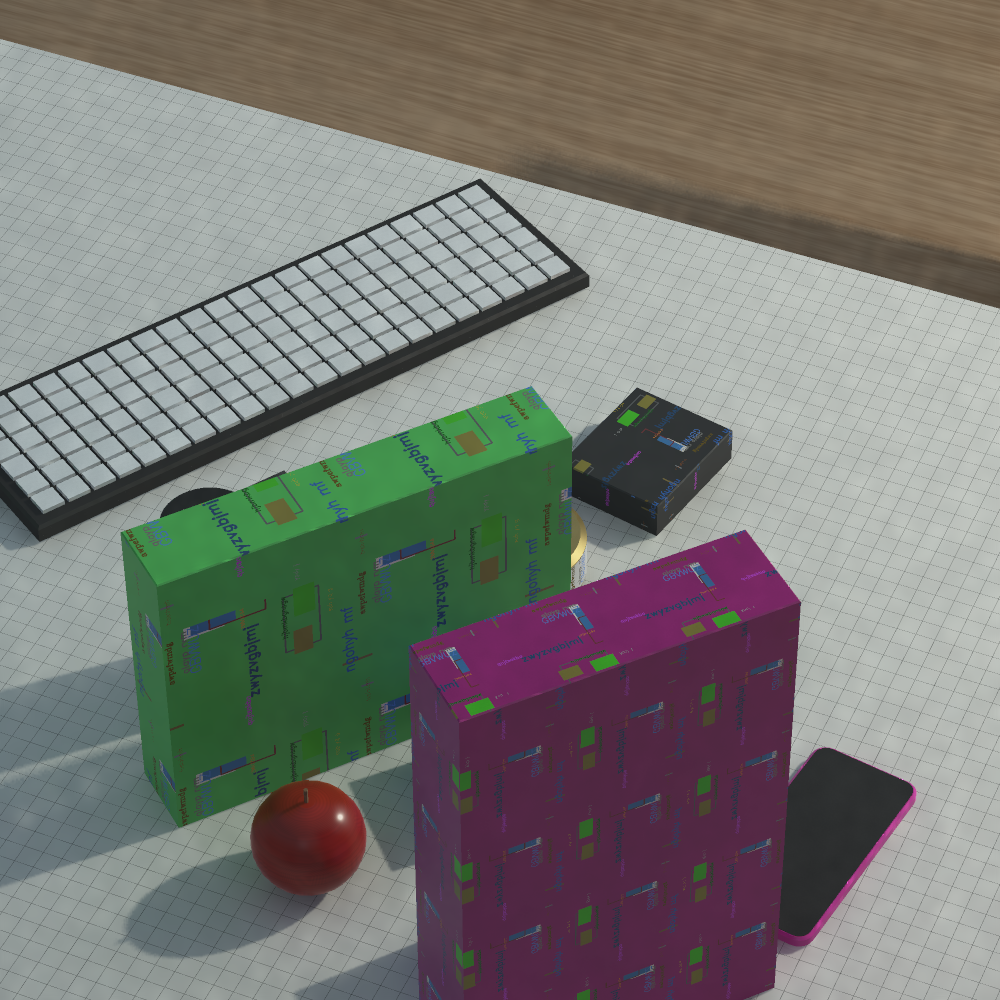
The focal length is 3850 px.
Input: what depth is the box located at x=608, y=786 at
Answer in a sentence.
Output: The depth of the box located at x=608, y=786 is 2.00 m.
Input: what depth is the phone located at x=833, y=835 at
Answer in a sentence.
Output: The depth of the phone located at x=833, y=835 is 2.26 m.
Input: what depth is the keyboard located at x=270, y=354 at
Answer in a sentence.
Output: The depth of the keyboard located at x=270, y=354 is 2.57 m.
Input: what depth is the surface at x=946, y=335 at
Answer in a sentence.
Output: The depth of the surface at x=946, y=335 is 2.60 m.
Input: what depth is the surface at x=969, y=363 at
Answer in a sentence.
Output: The depth of the surface at x=969, y=363 is 2.58 m.
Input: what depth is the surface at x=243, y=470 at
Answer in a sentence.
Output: The depth of the surface at x=243, y=470 is 2.51 m.
